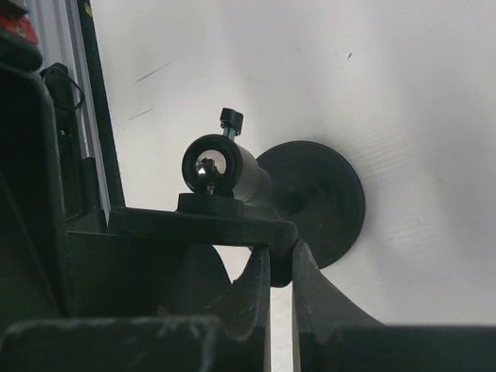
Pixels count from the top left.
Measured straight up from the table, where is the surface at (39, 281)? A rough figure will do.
25 centimeters
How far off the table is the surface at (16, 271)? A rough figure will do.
26 centimeters
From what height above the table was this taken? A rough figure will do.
31 centimeters
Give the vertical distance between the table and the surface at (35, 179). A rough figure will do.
25 centimeters
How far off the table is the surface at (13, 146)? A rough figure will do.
26 centimeters
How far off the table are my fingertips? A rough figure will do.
17 centimeters
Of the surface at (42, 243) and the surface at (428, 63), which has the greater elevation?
the surface at (42, 243)
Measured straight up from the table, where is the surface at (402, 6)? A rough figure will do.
0 centimeters
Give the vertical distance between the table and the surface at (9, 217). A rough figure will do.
26 centimeters
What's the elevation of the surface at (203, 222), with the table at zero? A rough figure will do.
19 centimeters
